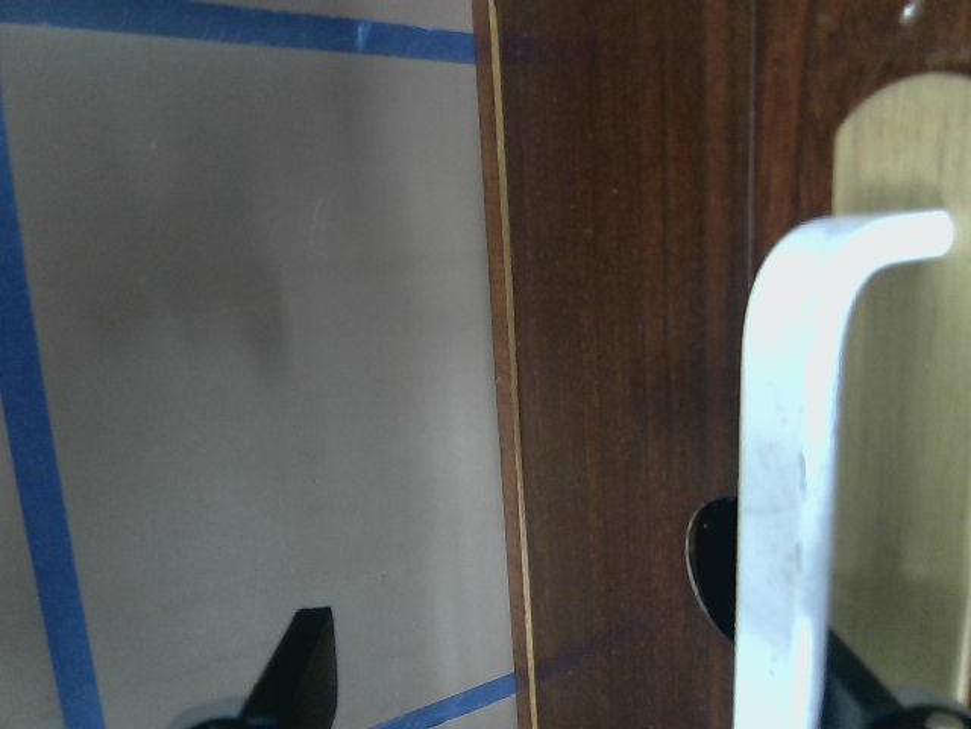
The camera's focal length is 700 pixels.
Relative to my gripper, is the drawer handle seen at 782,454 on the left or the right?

right

